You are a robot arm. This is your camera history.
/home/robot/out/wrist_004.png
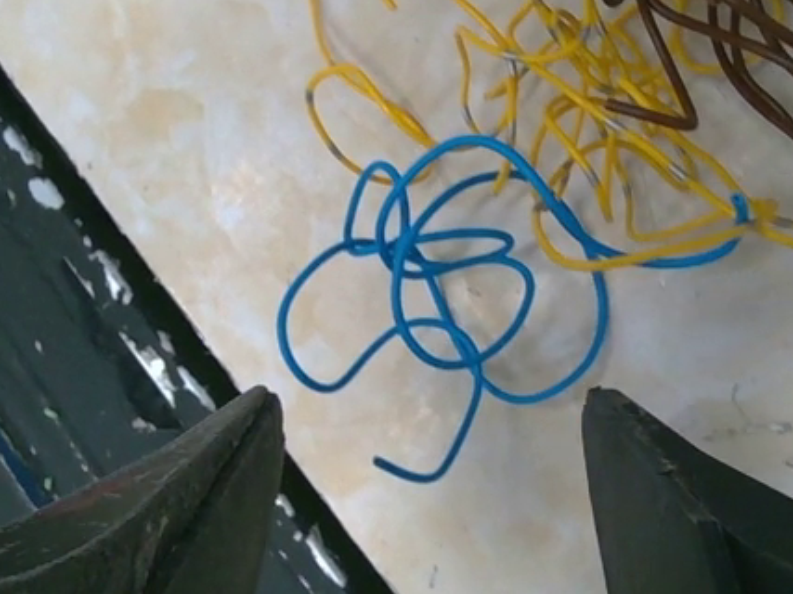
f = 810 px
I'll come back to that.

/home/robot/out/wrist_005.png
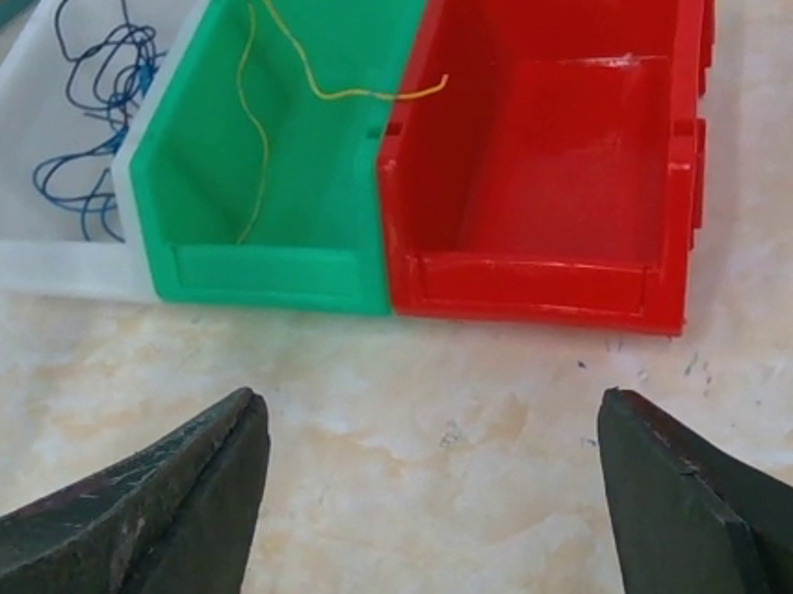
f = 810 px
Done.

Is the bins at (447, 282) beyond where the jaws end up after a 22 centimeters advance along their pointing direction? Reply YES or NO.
NO
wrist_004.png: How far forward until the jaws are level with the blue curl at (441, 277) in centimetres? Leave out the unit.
4.2
